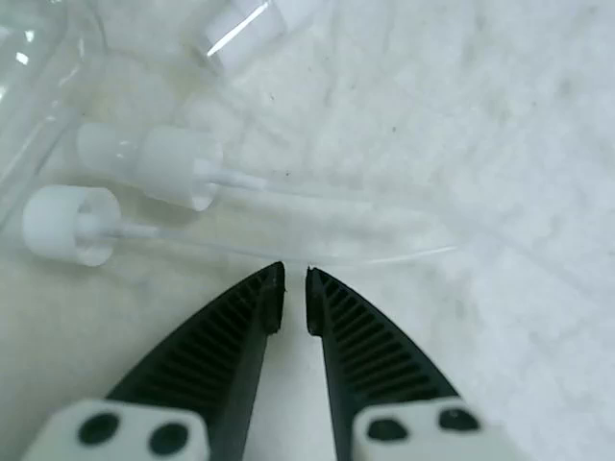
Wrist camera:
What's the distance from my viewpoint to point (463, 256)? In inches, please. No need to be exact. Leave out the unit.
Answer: 6
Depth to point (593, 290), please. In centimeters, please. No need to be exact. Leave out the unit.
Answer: 14
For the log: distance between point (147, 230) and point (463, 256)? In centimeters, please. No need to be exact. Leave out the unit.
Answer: 11
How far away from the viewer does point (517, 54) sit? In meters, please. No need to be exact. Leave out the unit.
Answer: 0.15
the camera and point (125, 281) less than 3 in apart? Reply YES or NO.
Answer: NO
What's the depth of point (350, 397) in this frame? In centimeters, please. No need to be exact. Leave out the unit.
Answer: 9
